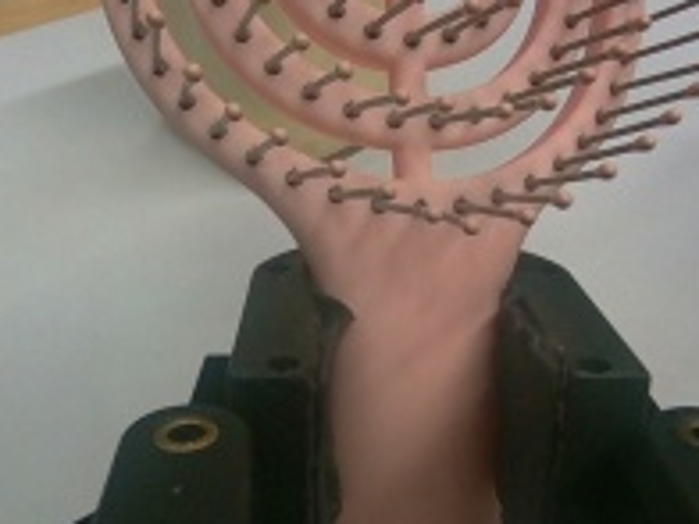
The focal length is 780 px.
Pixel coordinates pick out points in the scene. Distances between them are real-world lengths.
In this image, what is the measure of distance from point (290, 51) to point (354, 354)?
31 millimetres

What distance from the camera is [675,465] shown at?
0.204ft

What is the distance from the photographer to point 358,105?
79mm

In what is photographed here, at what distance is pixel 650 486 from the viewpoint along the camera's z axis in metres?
0.063

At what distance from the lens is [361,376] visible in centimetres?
8.3

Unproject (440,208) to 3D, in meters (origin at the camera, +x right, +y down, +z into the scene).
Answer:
(0.009, -0.005, 0.080)

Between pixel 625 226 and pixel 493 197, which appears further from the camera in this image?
pixel 625 226

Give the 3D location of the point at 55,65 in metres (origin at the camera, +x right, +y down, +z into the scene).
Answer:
(-0.140, -0.093, 0.368)

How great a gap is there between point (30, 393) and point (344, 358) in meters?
0.165

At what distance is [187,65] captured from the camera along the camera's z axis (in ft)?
0.247

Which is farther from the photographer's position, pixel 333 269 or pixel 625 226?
pixel 625 226

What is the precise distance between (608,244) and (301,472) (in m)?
0.239

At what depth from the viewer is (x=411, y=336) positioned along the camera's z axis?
8.1 cm

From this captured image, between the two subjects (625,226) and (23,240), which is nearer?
(23,240)

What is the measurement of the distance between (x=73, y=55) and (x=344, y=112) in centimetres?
33.8

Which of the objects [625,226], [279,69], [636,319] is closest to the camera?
[279,69]

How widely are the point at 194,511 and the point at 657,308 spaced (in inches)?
9.25

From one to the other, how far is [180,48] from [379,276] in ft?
0.099

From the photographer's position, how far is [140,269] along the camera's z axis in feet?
0.857

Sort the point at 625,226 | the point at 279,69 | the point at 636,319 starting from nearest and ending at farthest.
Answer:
the point at 279,69
the point at 636,319
the point at 625,226

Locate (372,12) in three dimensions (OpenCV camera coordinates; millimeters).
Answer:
(2, -25, 79)

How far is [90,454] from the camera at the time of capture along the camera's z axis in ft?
0.667

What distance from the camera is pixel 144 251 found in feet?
0.883
